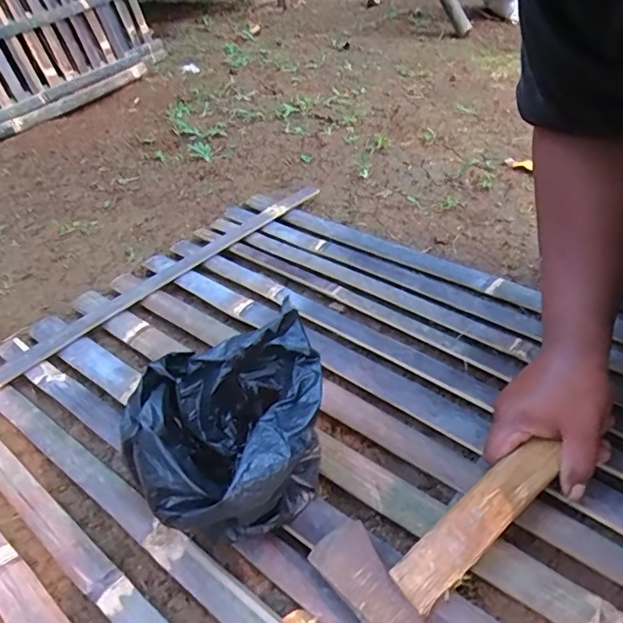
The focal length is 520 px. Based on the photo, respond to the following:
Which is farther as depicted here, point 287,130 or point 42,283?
point 287,130

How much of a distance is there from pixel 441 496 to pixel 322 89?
1059 millimetres

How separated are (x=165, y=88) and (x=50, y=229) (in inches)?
24.26

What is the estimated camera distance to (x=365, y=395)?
0.543 meters

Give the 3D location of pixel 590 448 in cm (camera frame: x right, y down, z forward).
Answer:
(21.8, 10.7, 40.4)

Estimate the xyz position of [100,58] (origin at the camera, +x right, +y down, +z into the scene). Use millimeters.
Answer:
(-493, -590, 1204)

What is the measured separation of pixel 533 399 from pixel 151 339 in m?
0.410

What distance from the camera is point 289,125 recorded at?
3.591 ft

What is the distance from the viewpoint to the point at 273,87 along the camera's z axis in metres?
1.268

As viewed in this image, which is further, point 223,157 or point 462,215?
point 223,157

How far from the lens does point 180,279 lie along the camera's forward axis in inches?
26.77

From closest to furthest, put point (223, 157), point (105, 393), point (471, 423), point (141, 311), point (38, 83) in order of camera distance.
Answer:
point (471, 423) < point (105, 393) < point (141, 311) < point (223, 157) < point (38, 83)

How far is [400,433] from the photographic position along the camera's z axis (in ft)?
1.619

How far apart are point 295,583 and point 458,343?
0.989 ft

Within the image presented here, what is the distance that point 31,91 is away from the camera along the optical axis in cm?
112.9

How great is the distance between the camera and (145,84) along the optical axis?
1.276m

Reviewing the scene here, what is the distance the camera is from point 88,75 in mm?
1211

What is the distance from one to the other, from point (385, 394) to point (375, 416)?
0.029 metres

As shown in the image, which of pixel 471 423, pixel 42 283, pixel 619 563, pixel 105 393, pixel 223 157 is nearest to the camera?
pixel 619 563

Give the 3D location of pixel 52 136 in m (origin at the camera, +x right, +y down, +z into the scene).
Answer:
(-0.550, -0.370, 1.095)

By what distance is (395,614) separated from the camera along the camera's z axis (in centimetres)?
34.4

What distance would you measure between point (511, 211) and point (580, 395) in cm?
45.3

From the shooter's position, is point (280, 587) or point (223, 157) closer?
point (280, 587)
